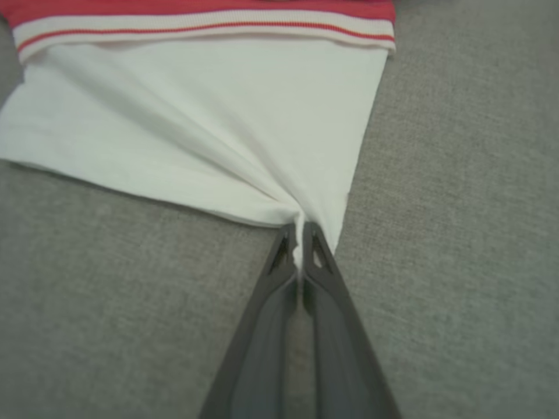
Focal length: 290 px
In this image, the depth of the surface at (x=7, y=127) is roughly 106 millimetres.
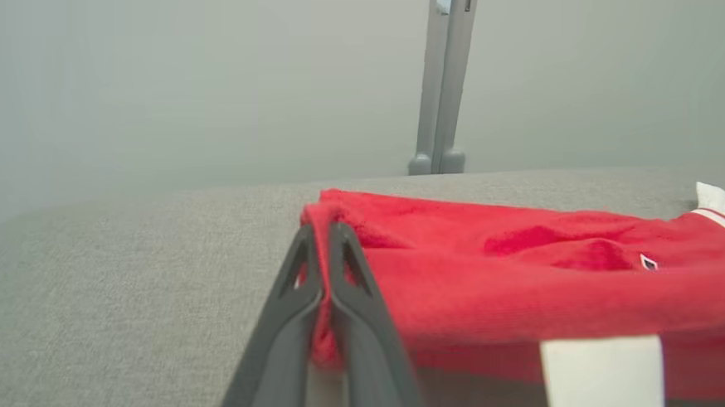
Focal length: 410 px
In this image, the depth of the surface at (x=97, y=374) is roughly 204 millimetres.
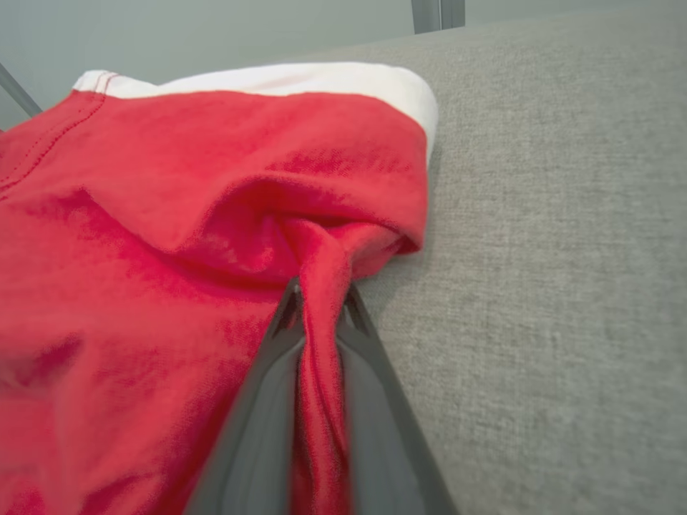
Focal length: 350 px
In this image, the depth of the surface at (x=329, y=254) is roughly 87 millimetres.
